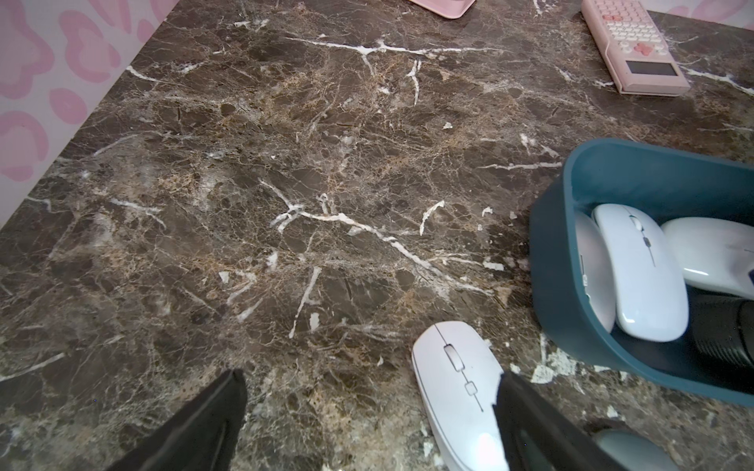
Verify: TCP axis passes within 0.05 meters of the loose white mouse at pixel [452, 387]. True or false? false
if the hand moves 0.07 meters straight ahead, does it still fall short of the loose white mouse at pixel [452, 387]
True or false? false
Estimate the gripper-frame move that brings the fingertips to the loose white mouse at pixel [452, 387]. right by 0.055 meters, down by 0.071 meters and forward by 0.048 meters
